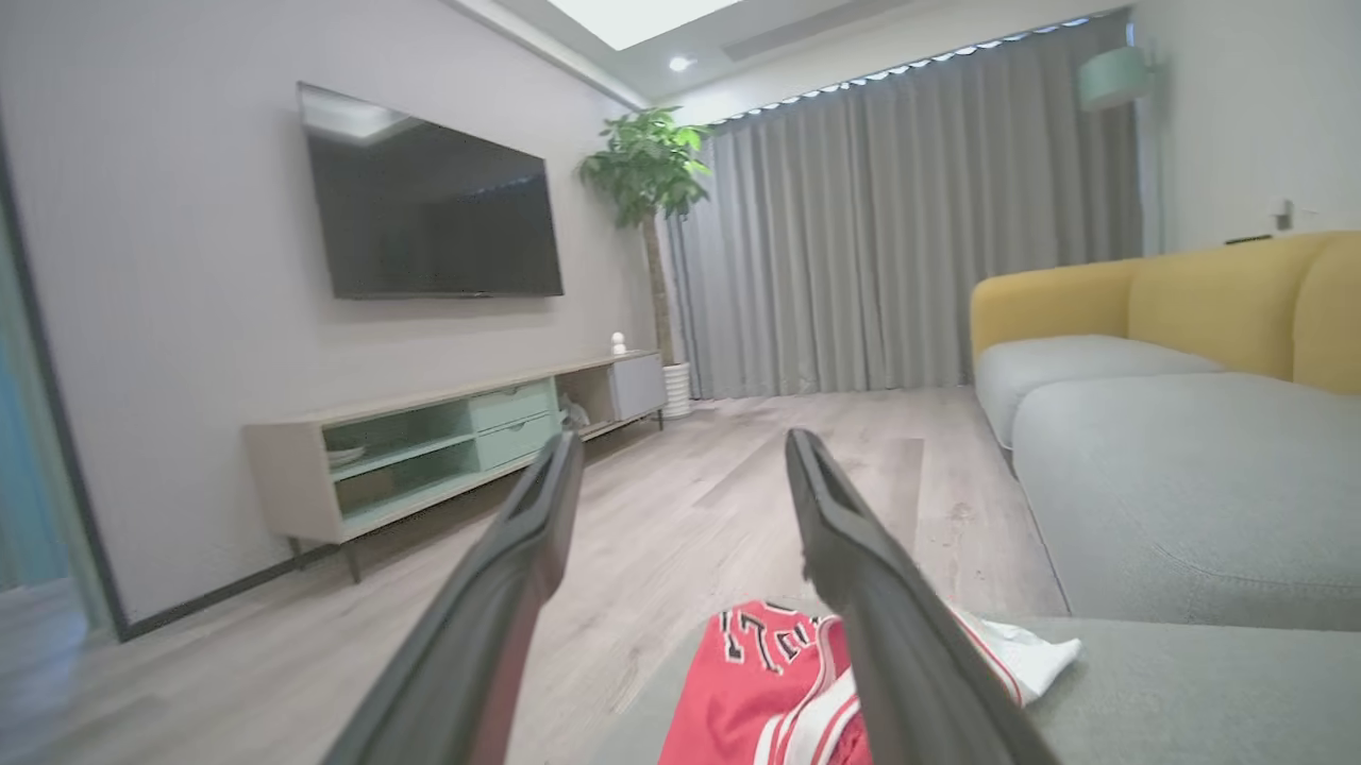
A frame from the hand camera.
I'm curious how wide the wall TV located at <426, 206> is. No need to be exact. Tell me briefly.
Roughly 0.7 metres.
Quick check: how far is the TV console located at <447, 436> from the garment located at <766, 691>? No need to be exact. Tell me briefly.
The distance is about 1.9 metres.
What's the camera's distance to the potted plant located at <648, 170>? No need to be exact. Tell me briefly.
The potted plant located at <648, 170> sits about 3.1 metres away.
